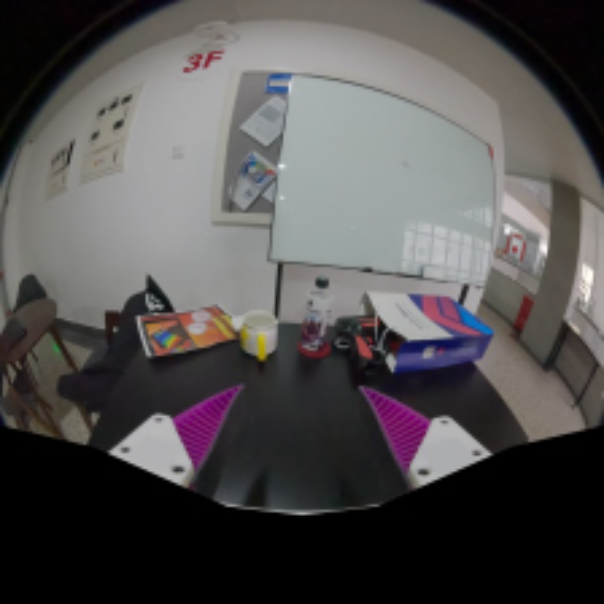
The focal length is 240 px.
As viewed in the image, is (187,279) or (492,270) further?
(492,270)

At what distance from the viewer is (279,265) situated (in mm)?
1087

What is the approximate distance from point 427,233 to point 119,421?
1.249 metres

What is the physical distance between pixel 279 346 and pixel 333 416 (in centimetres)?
25.1

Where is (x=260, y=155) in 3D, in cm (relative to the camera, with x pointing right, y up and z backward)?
(-23.2, 80.2, -110.0)

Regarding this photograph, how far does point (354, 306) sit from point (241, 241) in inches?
33.34

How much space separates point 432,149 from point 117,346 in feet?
5.051

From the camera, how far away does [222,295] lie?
145.0 cm

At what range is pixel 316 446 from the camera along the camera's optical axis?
1.159 ft

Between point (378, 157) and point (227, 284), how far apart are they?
3.644ft

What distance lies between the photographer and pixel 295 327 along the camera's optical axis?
27.86 inches

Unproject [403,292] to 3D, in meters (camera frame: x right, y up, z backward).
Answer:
(0.716, 0.062, -1.574)

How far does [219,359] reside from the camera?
20.85 inches

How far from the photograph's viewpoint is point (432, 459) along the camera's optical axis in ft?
0.218

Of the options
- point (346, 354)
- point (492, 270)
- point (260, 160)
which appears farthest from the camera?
point (492, 270)

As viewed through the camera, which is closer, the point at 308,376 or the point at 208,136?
the point at 308,376

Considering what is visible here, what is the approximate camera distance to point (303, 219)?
2.923 feet

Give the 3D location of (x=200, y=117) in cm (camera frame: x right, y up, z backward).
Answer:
(-59.7, 108.2, -95.4)

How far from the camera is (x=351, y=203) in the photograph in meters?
0.883

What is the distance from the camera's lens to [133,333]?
650 millimetres

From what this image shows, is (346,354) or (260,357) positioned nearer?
(260,357)

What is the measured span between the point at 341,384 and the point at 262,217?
104.1cm

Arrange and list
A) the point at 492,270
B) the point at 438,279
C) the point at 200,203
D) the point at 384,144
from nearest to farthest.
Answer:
the point at 384,144, the point at 438,279, the point at 200,203, the point at 492,270
